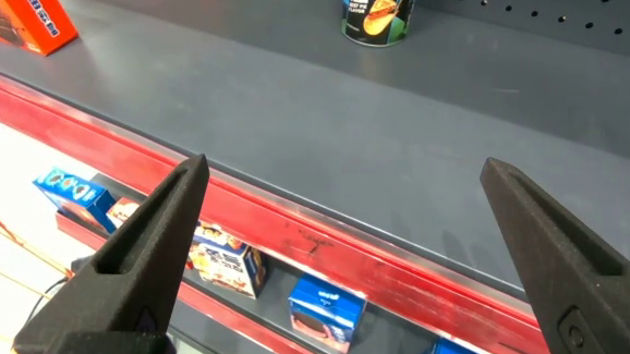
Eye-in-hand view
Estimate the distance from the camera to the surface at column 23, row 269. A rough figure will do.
47 inches
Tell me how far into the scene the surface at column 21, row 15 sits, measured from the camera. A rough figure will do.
12 inches
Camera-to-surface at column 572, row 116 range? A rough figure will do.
13 inches
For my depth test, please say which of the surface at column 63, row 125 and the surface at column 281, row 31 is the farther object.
The surface at column 281, row 31
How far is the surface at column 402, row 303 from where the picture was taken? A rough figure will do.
10 inches
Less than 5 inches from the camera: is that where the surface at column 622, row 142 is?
No
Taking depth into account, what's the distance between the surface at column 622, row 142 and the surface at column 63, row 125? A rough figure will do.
19 inches
